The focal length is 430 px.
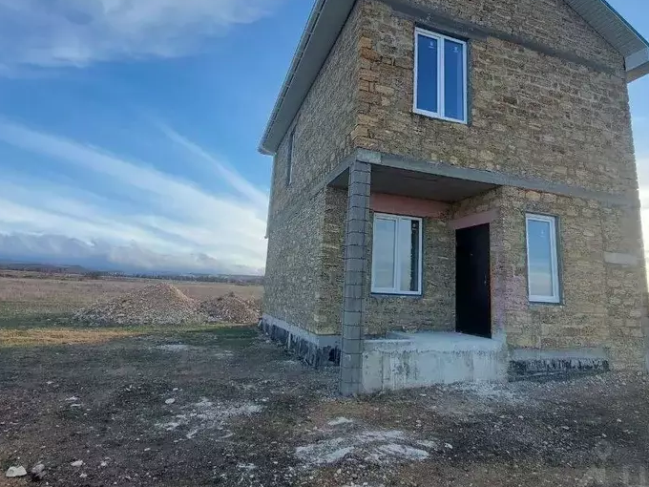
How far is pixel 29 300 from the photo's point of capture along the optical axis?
2500 centimetres

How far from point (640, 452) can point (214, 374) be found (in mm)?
6549

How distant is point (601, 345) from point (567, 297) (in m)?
1.28

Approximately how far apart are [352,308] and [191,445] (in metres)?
3.06

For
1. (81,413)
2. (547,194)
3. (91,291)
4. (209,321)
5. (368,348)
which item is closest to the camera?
(81,413)

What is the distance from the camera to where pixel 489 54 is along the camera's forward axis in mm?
8549

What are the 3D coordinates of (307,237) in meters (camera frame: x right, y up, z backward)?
(-0.36, 0.19, -10.43)

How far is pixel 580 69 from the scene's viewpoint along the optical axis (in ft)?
31.0

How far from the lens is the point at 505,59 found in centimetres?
868

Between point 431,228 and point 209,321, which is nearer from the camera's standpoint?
point 431,228

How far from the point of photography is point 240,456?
463 centimetres

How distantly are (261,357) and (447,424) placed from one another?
5.35 meters

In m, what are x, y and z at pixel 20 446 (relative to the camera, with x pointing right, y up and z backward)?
(-3.18, -2.11, -4.94)

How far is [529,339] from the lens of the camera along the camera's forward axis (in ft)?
26.8

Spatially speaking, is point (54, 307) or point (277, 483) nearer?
point (277, 483)

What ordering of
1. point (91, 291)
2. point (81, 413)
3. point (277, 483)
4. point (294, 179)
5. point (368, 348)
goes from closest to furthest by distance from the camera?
1. point (277, 483)
2. point (81, 413)
3. point (368, 348)
4. point (294, 179)
5. point (91, 291)

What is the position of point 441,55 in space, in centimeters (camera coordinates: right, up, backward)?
(234, 375, -827)

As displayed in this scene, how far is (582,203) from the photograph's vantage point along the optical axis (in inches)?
355

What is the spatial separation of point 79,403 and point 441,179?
22.5 ft

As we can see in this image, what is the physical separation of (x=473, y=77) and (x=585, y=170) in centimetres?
332

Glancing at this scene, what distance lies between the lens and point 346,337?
697 cm

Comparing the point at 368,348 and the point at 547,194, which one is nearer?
the point at 368,348

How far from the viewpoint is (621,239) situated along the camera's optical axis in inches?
364
